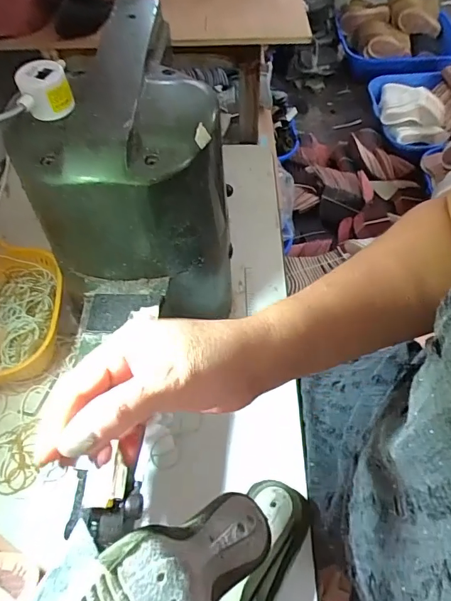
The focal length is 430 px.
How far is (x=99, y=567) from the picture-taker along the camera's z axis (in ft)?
0.649

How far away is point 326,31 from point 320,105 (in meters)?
0.415

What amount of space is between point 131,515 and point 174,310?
30.6 cm

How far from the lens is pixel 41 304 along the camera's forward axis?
1.945ft

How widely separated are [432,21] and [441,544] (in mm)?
2609

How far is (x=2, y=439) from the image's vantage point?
545mm

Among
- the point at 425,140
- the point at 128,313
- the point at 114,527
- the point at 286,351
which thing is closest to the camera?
the point at 286,351

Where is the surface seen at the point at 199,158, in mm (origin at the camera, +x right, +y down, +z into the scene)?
(-23, -126, 381)

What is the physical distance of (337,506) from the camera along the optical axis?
0.446m

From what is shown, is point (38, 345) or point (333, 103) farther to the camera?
point (333, 103)

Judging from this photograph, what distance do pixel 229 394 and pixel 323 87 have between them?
8.037ft

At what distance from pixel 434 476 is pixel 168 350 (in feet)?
0.516

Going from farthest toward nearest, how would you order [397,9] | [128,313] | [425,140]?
[397,9] → [425,140] → [128,313]

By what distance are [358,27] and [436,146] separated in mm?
885

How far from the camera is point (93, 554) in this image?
0.667 feet

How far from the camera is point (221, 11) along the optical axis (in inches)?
32.88

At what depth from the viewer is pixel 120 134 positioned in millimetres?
359

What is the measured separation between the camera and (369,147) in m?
1.800

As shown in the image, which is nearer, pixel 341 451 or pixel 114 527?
pixel 114 527

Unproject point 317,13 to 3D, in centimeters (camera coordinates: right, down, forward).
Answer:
(46.7, -145.7, 217.9)

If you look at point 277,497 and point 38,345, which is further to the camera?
point 38,345

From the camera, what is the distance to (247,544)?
300mm

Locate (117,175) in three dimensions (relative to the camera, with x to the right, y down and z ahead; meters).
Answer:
(-0.089, -0.104, 0.357)
